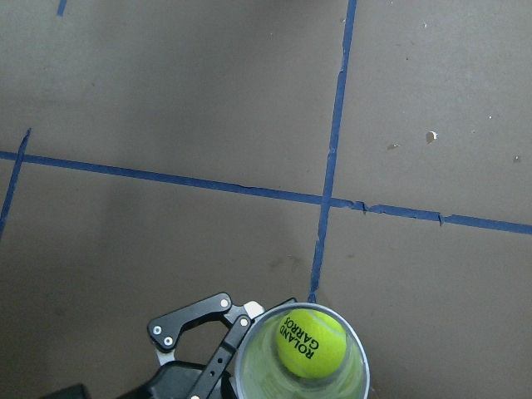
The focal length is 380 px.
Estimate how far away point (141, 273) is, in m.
0.454
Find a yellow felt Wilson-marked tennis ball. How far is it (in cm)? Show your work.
Pixel: (309, 337)
Edges: (303, 377), (318, 311)
Apparent span = sqrt((318 - 303)**2 + (377 - 311)**2) = 68 px
Real span ~ 4.3 cm
Distance = focal length * real span / apparent span = 380 * 4.3 / 68 = 24.0 cm
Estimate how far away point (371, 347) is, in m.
0.409
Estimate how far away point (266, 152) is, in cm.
46.1
